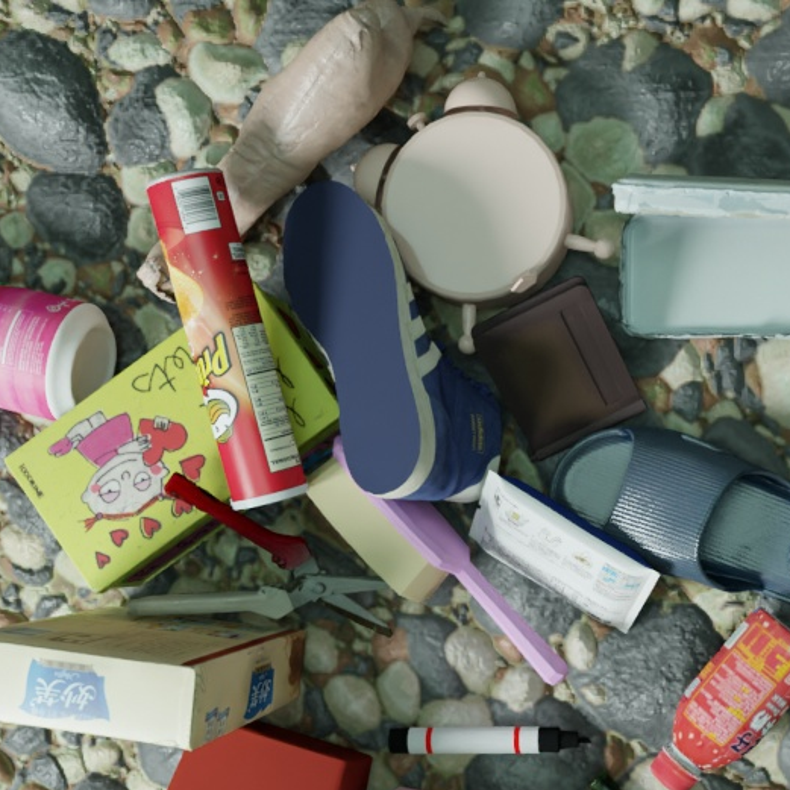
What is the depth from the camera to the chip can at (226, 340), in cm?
90.9
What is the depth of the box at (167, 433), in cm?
99.2
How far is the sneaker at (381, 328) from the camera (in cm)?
96.3
